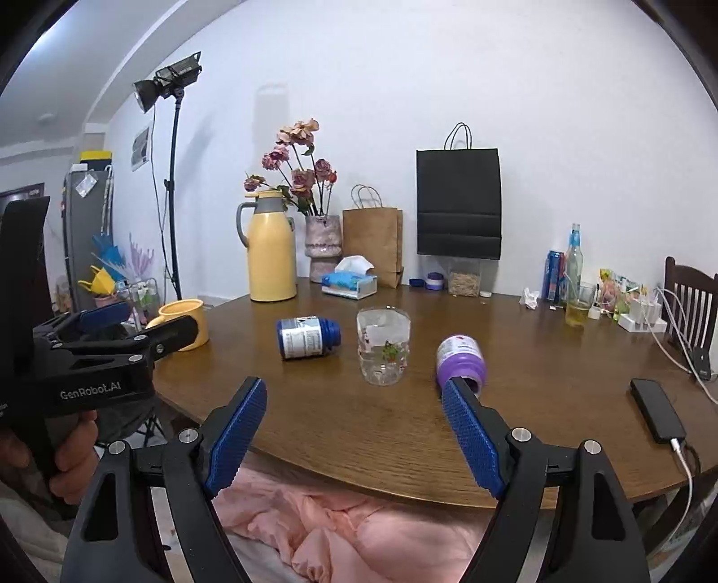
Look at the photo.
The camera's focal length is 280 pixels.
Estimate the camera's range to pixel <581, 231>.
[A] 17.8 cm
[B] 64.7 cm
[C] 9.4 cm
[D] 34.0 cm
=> B
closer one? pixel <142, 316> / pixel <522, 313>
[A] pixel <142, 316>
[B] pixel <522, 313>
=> B
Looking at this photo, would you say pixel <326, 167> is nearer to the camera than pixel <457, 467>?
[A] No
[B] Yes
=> A
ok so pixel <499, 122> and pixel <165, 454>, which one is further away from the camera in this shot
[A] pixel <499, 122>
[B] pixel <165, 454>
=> A
